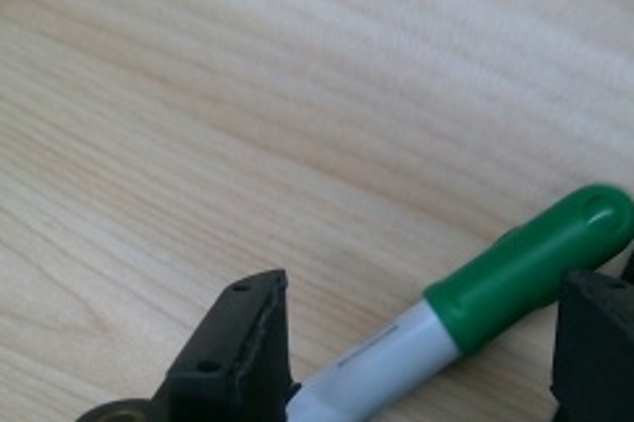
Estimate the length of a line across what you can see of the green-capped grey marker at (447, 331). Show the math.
Actual size ~ 1.4 cm
Edge pixels: (424, 297), (462, 354)
Apparent size = sqrt((462 - 424)**2 + (354 - 297)**2) = 69 px
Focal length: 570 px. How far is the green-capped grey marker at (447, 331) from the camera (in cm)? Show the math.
Depth = focal length * actual size / apparent size = 570 * 1.4 / 69 = 11.6 cm
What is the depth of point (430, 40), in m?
0.132
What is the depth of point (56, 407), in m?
0.133
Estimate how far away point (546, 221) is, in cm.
11.6
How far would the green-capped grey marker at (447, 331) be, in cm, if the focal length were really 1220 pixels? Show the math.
Depth = focal length * actual size / apparent size = 1220 * 1.4 / 69 = 24.8 cm
